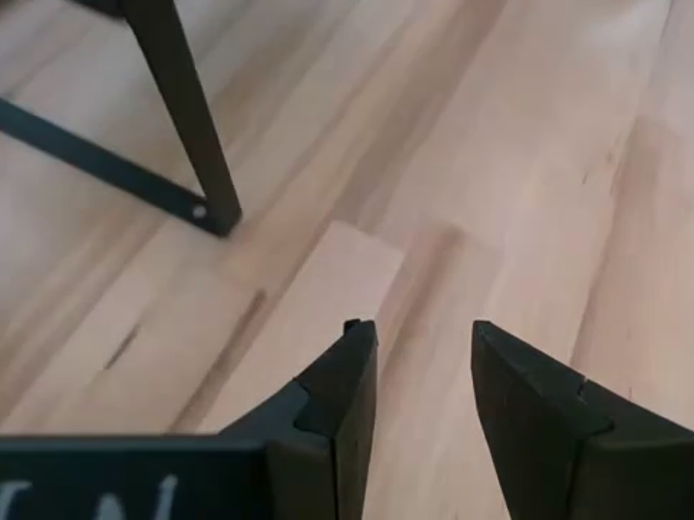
Question: What distance separates the spot at pixel (625,71) from the camera? (in cm)
Answer: 30.7 centimetres.

Question: how far is it the spot at pixel (573,178) to the spot at pixel (236,51)
(in cm)
Answer: 21.6 centimetres.

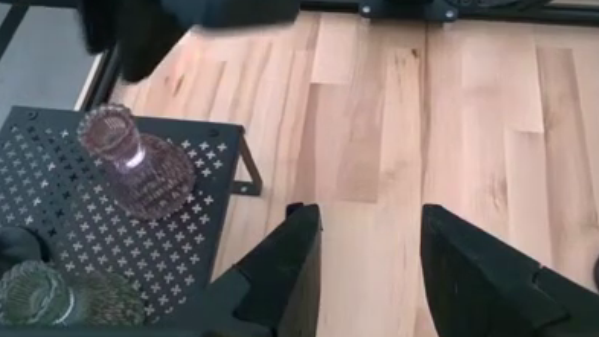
Question: What distance separates the spot at pixel (348,314) from the camera? (in cm)
Answer: 48.6 centimetres.

Question: how far is it the spot at pixel (473,214) to the spot at pixel (389,224)
(in cm)
Answer: 9.0 centimetres.

